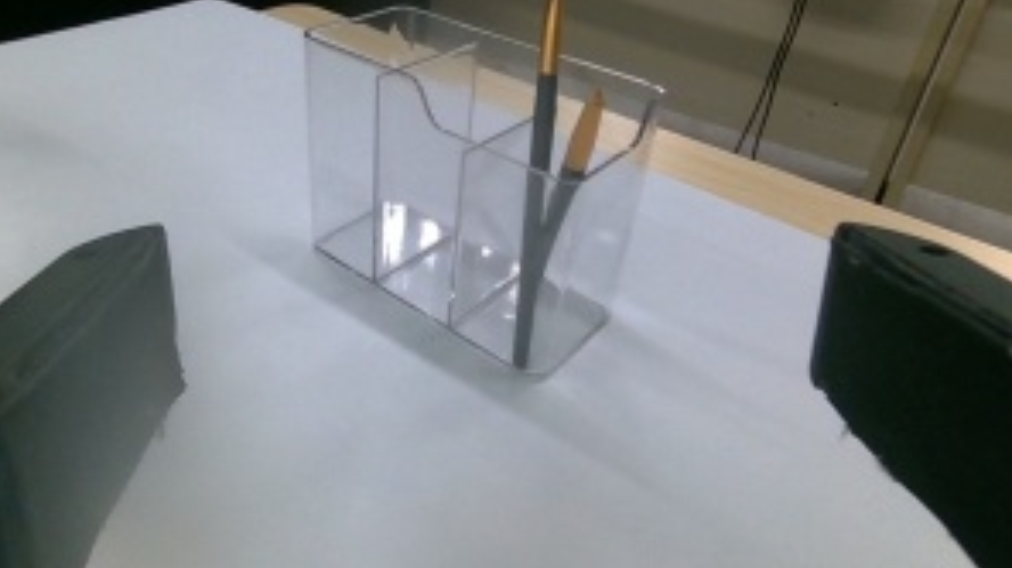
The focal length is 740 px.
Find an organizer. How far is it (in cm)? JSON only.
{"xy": [429, 186], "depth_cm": 26.7}
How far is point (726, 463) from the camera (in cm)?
24.2
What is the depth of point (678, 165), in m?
0.467
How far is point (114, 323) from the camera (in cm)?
6.6
